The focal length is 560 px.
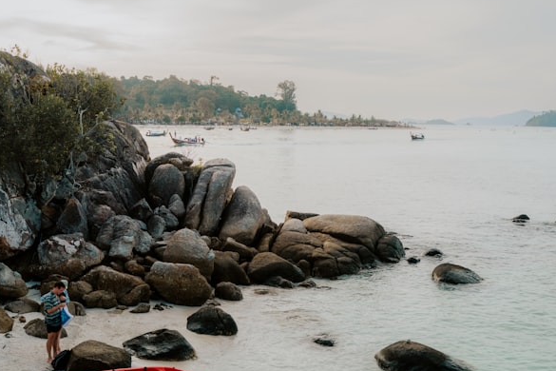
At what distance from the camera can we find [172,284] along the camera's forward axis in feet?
74.0

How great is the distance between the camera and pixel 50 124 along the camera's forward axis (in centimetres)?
2680

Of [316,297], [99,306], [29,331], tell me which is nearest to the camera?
[29,331]

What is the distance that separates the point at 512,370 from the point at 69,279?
16.9 m

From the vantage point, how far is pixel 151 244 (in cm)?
2691

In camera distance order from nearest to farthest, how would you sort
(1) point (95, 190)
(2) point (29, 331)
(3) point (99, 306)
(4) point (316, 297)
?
(2) point (29, 331) < (3) point (99, 306) < (4) point (316, 297) < (1) point (95, 190)

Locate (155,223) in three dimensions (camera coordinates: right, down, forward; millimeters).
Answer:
(-6698, 2047, 30031)

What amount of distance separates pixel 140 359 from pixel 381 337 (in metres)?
8.82

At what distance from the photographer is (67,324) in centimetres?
1941

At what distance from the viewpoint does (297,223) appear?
32550mm

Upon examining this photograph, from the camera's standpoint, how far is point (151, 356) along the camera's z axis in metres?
17.2

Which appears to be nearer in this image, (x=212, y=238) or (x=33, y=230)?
(x=33, y=230)

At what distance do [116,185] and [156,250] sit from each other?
6.99 m

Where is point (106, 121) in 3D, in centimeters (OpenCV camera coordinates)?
(-1012, -378, 3220)

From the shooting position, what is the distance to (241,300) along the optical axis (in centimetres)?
2410

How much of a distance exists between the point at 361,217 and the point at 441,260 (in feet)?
17.6

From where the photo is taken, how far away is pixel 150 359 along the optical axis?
17.1 metres

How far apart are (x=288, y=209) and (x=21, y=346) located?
117ft

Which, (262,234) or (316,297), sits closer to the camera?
(316,297)

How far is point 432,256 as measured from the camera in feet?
113

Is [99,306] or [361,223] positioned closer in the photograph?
[99,306]

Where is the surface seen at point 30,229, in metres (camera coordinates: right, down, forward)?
(-11.44, 2.05, 25.16)

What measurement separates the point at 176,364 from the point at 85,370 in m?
2.80
